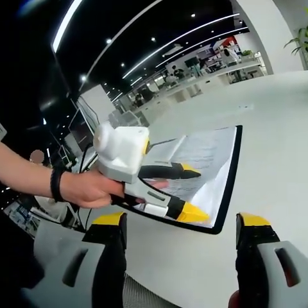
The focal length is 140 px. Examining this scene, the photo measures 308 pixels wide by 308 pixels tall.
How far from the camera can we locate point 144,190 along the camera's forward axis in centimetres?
18.8

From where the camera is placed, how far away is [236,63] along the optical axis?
301.3 cm

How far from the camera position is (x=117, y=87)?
474.0 centimetres

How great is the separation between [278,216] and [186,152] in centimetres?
29.0

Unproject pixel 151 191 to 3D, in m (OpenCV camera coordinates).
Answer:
(-0.004, 0.054, 0.190)

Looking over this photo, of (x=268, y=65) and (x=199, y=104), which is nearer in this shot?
(x=199, y=104)

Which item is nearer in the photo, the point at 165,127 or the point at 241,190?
the point at 241,190

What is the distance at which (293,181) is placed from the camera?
126mm

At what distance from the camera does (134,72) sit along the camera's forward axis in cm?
468.8

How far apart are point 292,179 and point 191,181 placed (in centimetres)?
20.3

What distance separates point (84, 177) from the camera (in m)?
0.199

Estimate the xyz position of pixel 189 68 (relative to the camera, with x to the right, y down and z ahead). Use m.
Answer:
(1.309, -3.533, 4.663)

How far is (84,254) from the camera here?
7.2cm

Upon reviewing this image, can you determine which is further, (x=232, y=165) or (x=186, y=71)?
(x=186, y=71)

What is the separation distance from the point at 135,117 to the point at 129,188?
3353mm

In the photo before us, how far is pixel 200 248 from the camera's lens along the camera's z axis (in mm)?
156

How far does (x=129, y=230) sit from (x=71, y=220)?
163.5 cm
